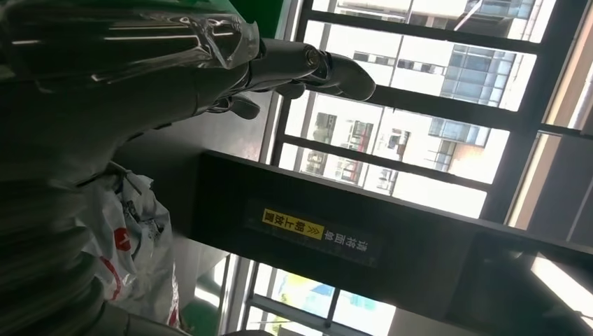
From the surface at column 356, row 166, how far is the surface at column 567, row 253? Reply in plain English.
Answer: ~2.68 metres
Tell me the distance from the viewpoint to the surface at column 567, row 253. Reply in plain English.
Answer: Roughly 0.39 metres.
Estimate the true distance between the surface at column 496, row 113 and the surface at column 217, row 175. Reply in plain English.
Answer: I get 2.68 metres.
